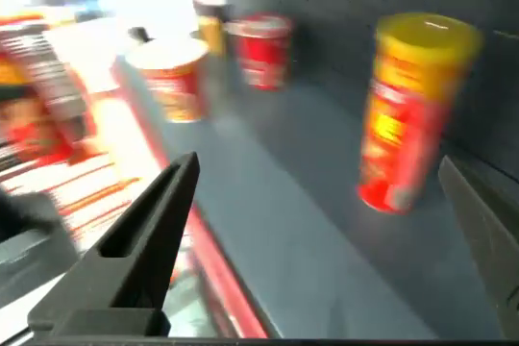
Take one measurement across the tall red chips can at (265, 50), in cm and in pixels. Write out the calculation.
Physical size ~ 9.1 cm
Edge pixels: (240, 60), (289, 42)
Size in pixels = sqrt((289 - 240)**2 + (60 - 42)**2) = 52 px
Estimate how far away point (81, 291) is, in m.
0.066
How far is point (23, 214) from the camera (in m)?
0.501
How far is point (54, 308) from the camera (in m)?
0.062
